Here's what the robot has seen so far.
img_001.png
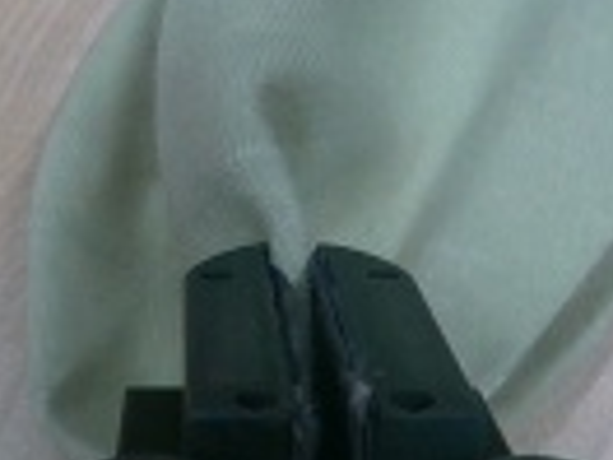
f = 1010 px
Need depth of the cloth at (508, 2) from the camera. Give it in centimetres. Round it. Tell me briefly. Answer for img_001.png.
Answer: Close to 13 centimeters.
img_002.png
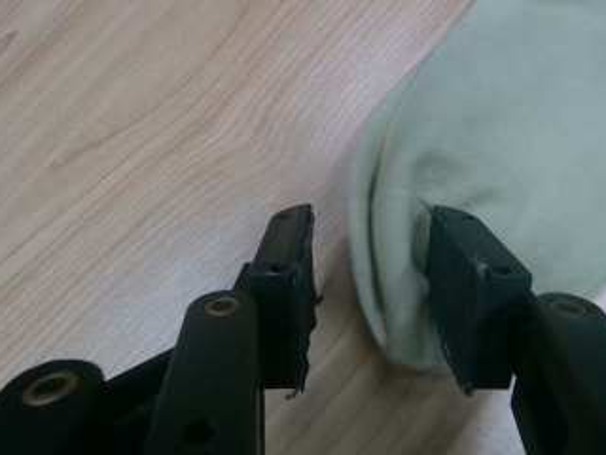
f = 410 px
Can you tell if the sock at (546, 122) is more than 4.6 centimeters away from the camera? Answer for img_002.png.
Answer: yes
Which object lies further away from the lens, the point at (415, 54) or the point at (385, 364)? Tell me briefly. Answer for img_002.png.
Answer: The point at (415, 54) is deeper.
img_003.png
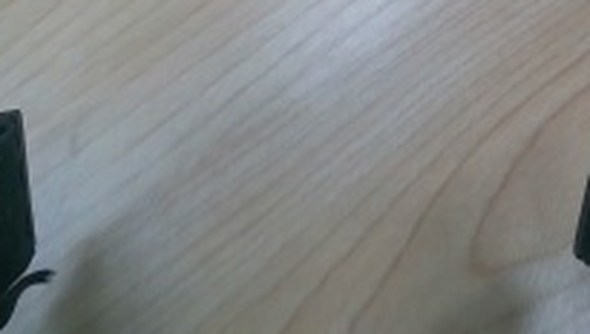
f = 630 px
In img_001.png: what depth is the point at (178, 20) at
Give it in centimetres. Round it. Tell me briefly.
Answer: It's roughly 13 centimeters from the lens.
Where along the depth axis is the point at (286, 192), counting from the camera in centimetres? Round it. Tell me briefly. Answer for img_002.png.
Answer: The camera is 13 centimeters from the point at (286, 192).
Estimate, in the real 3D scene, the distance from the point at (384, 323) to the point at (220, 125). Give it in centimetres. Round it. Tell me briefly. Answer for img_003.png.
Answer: I'd say 5 centimeters.
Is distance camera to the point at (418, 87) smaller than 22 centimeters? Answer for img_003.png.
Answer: yes
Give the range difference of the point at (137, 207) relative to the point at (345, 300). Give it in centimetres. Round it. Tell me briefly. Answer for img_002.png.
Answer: It's 2 centimeters deeper.
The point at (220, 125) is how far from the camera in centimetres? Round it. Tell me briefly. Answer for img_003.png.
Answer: About 12 centimeters from the camera.
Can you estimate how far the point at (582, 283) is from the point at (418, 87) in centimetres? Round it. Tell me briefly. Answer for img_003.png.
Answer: Approximately 5 centimeters.
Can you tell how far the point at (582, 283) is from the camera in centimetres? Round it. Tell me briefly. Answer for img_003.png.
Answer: It's roughly 11 centimeters from the lens.
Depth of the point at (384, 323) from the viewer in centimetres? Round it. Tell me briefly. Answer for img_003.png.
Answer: Looks like 11 centimeters.
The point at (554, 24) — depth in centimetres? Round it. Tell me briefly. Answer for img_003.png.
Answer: It's roughly 14 centimeters from the lens.
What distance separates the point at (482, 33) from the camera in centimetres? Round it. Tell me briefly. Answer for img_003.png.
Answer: 13 centimeters, roughly.
